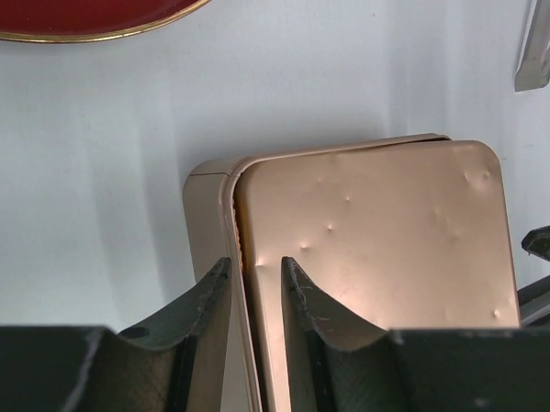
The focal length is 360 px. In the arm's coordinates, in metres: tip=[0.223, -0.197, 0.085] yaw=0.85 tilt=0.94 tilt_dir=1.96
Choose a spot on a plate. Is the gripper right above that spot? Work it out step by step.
Plate: at (20, 20)
Where the gripper would land: (211, 251)
Offset right in the picture ≈ -0.080 m
Offset up in the picture ≈ 0.108 m
Picture right, in the arm's axes = (cos(yaw), sin(yaw)) = (cos(0.85), sin(0.85)) = (0.660, 0.751)
Picture up, in the arm's axes = (-sin(yaw), cos(yaw)) = (-0.751, 0.660)
Move = offset right * picture right + offset up * picture up = -0.080 * (0.660, 0.751) + 0.108 * (-0.751, 0.660) = (-0.134, 0.011) m
Goal = tip + move = (0.223, -0.197) + (-0.134, 0.011) = (0.089, -0.186) m
Distance to move = sqrt((-0.134)^2 + 0.011^2) = 0.134 m
Lined up (within 0.02 m)? 0.134 >= 0.02, so no
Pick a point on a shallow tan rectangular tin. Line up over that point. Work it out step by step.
Shallow tan rectangular tin: at (394, 224)
Where the gripper would land: (211, 251)
Offset right in the picture ≈ 0.099 m
Offset up in the picture ≈ 0.012 m
Picture right, in the arm's axes = (cos(yaw), sin(yaw)) = (cos(0.85), sin(0.85)) = (0.660, 0.751)
Picture up, in the arm's axes = (-sin(yaw), cos(yaw)) = (-0.751, 0.660)
Move = offset right * picture right + offset up * picture up = 0.099 * (0.660, 0.751) + 0.012 * (-0.751, 0.660) = (0.056, 0.082) m
Goal = tip + move = (0.223, -0.197) + (0.056, 0.082) = (0.279, -0.115) m
Distance to move = sqrt(0.056^2 + 0.082^2) = 0.099 m
Lined up already (within 0.02 m)? 0.099 >= 0.02, so no
